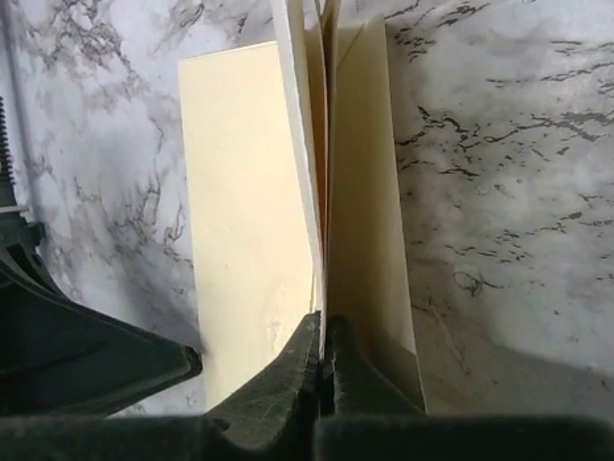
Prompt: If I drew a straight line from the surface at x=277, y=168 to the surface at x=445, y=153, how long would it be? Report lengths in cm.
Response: 7.1 centimeters

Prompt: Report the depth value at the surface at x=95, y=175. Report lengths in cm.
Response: 34.1 centimeters

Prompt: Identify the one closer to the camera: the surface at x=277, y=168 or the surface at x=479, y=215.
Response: the surface at x=479, y=215

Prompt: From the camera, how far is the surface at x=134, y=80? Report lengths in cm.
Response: 27.2 centimeters

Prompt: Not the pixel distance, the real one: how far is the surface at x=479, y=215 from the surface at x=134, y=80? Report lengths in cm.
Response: 21.1 centimeters

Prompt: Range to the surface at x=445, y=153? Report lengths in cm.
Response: 12.5 centimeters

